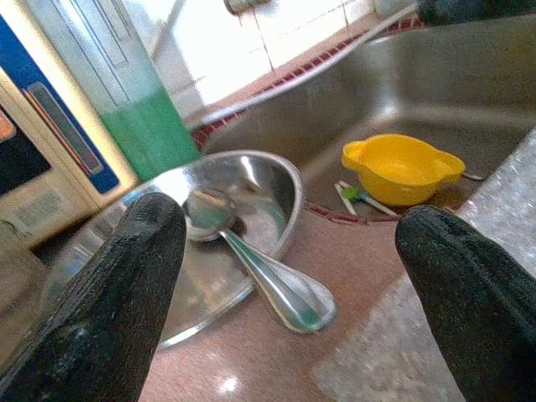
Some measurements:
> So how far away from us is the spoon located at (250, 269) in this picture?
Approx. 0.143 meters
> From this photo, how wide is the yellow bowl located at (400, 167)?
Approx. 0.130 meters
